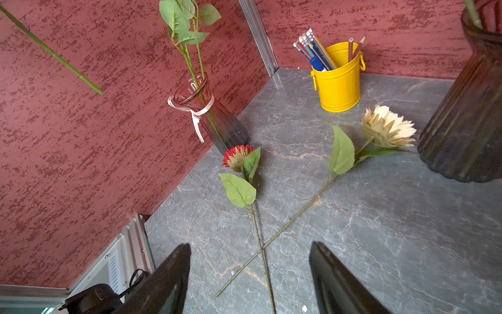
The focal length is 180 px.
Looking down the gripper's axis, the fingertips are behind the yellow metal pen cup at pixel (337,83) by 13.6 inches.
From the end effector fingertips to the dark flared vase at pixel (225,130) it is 15.5 inches.
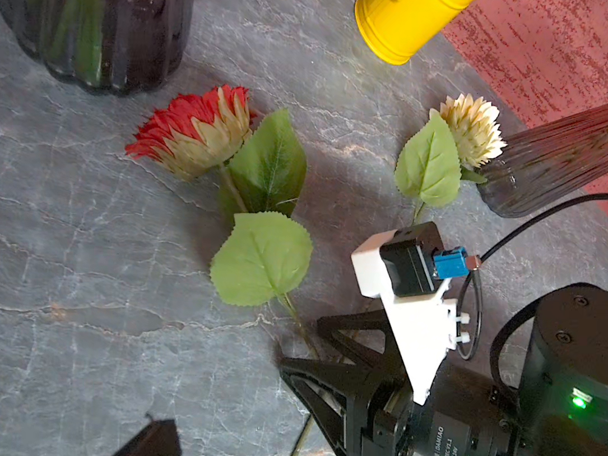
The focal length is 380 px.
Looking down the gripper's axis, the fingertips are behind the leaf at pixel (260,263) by 6.0 inches.
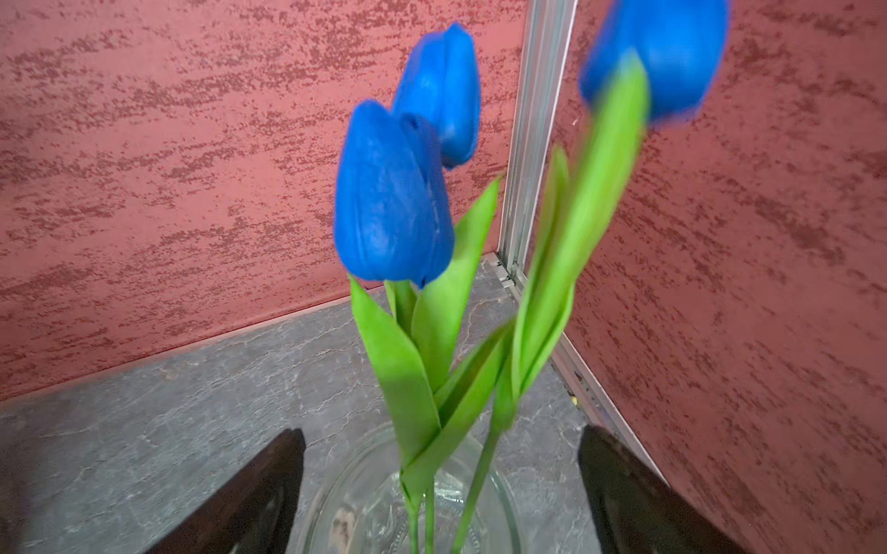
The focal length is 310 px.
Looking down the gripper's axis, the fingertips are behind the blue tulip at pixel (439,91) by 2.0 inches.
